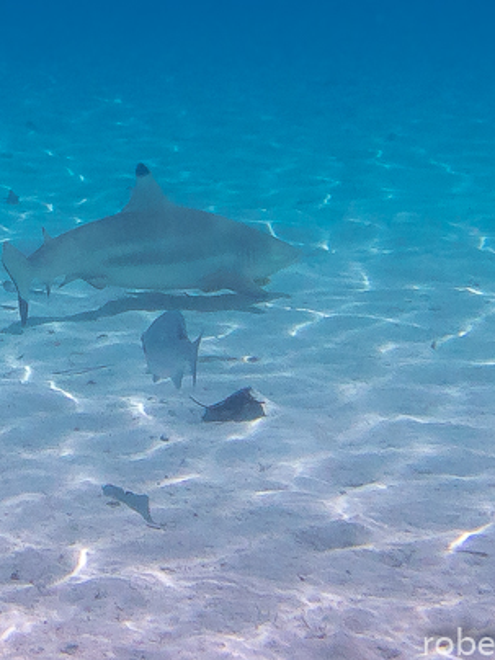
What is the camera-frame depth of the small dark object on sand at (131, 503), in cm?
401.6
